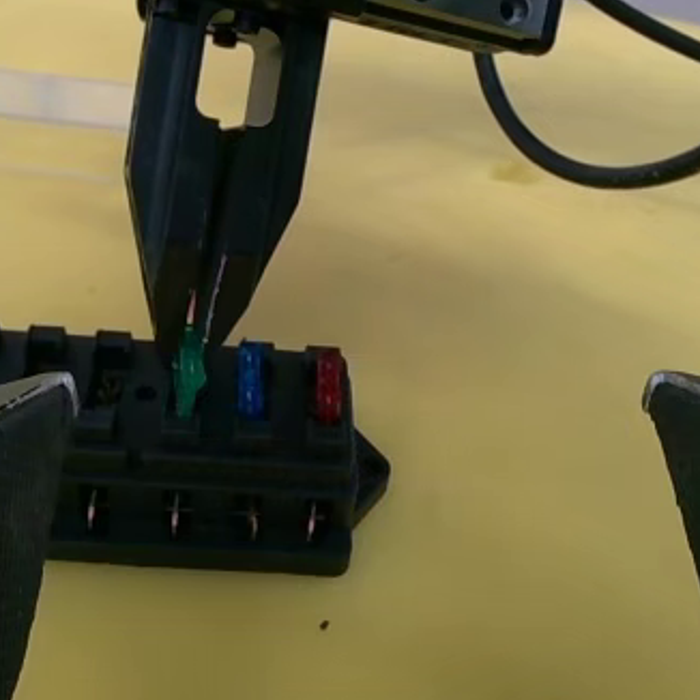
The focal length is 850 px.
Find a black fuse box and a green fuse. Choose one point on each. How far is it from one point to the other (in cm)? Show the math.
Black fuse box: pixel (226, 490), depth ~ 17.7 cm
Green fuse: pixel (187, 366), depth ~ 18.0 cm
Gap in the image plane ~ 2.7 cm
Depth gap = 18.0 - 17.7 = 0.3 cm
Distance = sqrt(gap in the image plane**2 + depth gap**2) = sqrt(2.7**2 + 0.3**2) = 2.7 cm
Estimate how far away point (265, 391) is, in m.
0.184
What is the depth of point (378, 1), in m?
0.161
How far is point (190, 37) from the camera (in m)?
0.157
